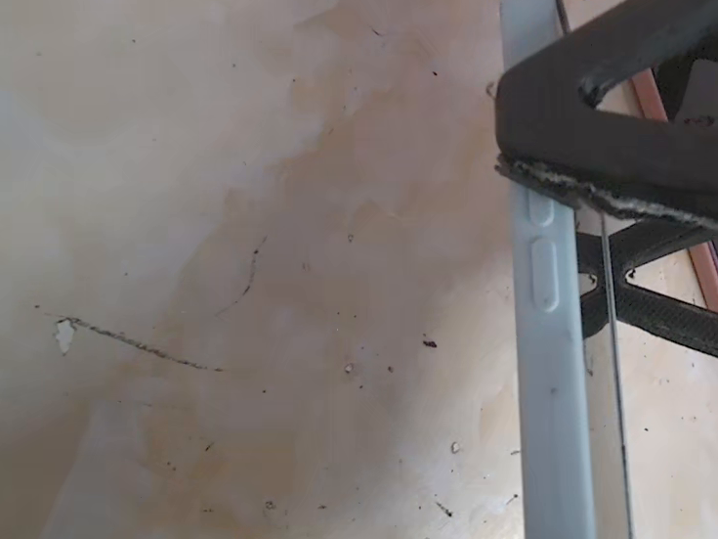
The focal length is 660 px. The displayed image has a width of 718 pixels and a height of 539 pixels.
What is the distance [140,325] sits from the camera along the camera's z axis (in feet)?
0.612

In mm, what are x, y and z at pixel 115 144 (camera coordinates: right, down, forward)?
(-56, -29, 196)

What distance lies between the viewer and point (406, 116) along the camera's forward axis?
22.6cm

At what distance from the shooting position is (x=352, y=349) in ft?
0.658

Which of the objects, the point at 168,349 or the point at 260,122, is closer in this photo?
the point at 168,349

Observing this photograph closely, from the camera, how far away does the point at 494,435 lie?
207 millimetres

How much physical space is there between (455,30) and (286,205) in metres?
0.090

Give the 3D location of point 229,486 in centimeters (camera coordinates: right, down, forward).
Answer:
(-3.0, 5.1, 18.2)

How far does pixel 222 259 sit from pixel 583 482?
125 mm

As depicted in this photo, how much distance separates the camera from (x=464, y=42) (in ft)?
0.792

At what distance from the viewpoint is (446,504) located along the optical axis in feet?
0.646

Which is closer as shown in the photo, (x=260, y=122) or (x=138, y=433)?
(x=138, y=433)

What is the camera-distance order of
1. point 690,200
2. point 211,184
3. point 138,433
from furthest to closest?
point 211,184 > point 138,433 > point 690,200

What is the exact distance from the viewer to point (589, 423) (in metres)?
0.098

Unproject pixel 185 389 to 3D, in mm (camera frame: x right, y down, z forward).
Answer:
(-39, 28, 185)

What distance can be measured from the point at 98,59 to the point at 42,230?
0.044m

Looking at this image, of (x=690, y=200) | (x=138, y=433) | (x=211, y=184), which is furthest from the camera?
(x=211, y=184)

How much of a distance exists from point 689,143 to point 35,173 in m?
0.155

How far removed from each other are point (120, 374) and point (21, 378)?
0.059 feet

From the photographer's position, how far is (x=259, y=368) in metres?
0.192

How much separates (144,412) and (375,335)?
6.0 centimetres

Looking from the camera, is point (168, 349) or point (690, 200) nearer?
point (690, 200)

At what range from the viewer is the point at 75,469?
0.573 ft
